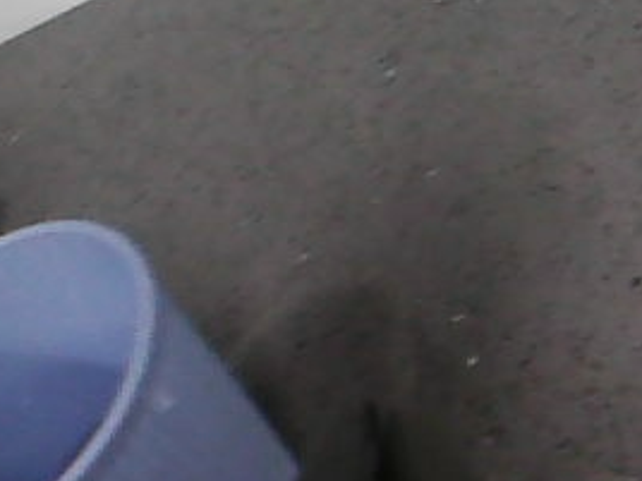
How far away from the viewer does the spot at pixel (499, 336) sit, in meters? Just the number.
0.327

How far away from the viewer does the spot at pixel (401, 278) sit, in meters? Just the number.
0.358

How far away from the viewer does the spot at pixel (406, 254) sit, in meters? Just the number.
0.364

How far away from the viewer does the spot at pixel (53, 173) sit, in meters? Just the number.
0.483

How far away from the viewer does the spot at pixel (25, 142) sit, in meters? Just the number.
0.506

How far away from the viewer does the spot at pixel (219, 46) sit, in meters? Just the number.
0.483

